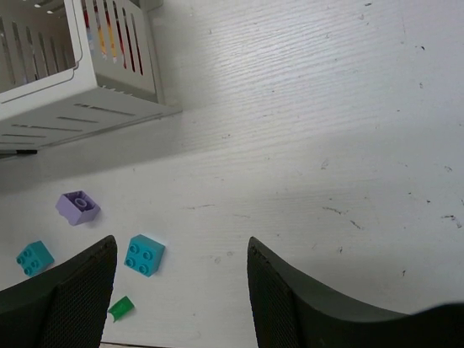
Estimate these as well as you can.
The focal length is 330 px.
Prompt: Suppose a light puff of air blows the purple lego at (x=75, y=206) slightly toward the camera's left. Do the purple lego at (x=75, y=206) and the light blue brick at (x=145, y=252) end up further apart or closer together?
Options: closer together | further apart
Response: further apart

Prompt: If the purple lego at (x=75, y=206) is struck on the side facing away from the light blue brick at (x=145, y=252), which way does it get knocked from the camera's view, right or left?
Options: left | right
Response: right

